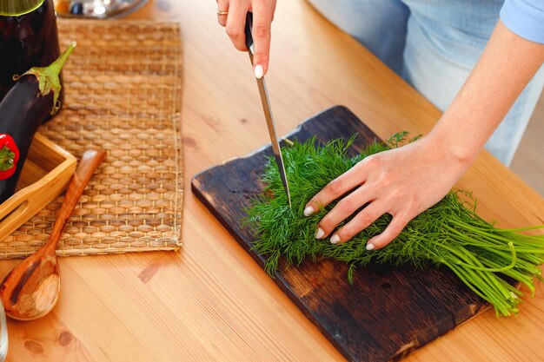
Please report the distance between the lens and the kitchen knife @ (268, 109).
A. 45.3 inches
B. 21.8 inches
Answer: A. 45.3 inches
